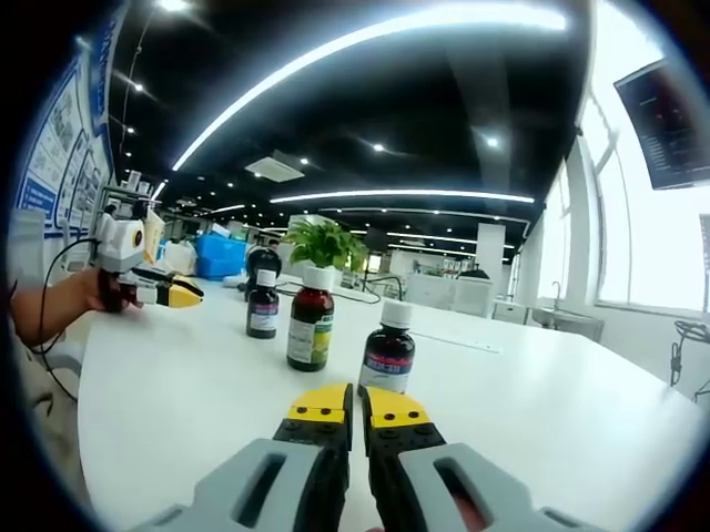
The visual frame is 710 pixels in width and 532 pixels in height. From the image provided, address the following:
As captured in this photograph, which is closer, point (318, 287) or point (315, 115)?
point (318, 287)

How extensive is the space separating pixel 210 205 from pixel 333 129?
4613 mm

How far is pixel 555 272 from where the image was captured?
254.5cm

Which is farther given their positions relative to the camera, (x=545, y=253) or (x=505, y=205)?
(x=505, y=205)

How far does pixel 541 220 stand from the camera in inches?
138.33

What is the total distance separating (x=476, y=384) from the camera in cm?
26.0

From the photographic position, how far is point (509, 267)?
17.402ft

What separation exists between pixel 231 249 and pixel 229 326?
48.5 centimetres

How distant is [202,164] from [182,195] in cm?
188.0

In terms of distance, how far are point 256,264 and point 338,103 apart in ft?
9.144

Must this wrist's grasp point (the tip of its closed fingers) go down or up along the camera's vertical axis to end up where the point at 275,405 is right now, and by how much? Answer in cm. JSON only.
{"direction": "down", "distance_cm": 5.5}

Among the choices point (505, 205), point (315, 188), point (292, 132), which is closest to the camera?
point (292, 132)

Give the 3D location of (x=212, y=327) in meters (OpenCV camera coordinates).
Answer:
(-0.236, 0.083, 0.297)

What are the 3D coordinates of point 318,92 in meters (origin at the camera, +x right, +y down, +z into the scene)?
(-0.572, -2.191, 2.165)

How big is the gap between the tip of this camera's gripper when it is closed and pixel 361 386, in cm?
9.9

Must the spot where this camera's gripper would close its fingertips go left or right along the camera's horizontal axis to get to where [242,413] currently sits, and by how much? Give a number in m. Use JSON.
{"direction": "left", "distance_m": 0.106}

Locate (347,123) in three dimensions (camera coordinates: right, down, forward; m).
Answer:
(-0.251, -2.042, 2.708)

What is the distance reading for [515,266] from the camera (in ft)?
16.694

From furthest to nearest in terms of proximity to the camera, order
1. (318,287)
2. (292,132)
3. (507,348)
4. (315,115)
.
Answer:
(292,132) → (315,115) → (507,348) → (318,287)

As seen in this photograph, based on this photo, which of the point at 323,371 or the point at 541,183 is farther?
the point at 541,183

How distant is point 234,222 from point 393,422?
6.368 metres

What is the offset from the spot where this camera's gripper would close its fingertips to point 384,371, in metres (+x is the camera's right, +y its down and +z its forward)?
(0.005, 0.033, 0.069)

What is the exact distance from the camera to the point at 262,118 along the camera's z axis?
263.3 centimetres

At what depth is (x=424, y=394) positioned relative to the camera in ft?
0.749

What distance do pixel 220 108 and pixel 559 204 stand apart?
204.52 inches

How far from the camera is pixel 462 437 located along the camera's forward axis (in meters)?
0.147

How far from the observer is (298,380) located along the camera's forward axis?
8.58 inches
